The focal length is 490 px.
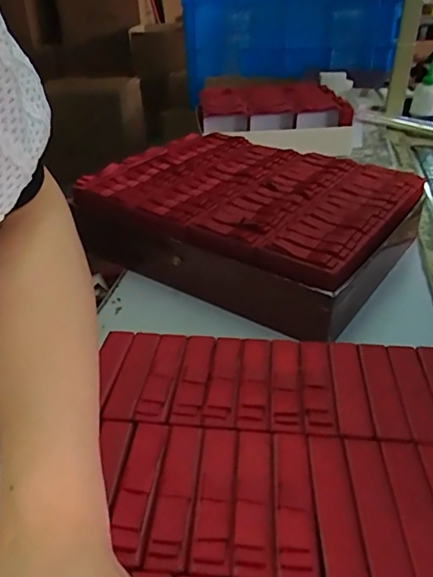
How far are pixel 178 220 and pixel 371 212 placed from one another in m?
0.22

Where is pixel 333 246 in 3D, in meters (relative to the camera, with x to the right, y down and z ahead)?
(0.120, -0.043, 0.502)

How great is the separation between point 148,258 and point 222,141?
0.29 meters

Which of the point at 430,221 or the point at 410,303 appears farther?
the point at 430,221

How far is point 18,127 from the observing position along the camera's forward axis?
232 mm

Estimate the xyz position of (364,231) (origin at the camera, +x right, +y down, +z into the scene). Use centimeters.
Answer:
(15.9, -6.2, 52.7)

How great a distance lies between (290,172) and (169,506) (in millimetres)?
497

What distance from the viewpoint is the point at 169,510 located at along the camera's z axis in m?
0.27

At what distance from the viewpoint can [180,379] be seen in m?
0.35

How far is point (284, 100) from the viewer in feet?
3.17

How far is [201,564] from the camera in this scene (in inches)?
9.76

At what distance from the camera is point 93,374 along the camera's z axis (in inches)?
9.81

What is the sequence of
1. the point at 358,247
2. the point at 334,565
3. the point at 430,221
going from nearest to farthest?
1. the point at 334,565
2. the point at 358,247
3. the point at 430,221

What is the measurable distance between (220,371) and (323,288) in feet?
0.57

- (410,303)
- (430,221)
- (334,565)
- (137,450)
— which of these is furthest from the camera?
(430,221)

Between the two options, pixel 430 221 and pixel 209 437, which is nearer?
pixel 209 437

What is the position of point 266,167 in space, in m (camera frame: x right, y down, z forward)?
(0.072, -0.174, 0.703)

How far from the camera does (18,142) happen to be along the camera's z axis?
0.23 metres

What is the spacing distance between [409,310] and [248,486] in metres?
0.40

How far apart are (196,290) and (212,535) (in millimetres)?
358

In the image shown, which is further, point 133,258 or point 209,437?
point 133,258

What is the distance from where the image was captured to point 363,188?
608mm

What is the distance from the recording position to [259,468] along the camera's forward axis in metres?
0.29
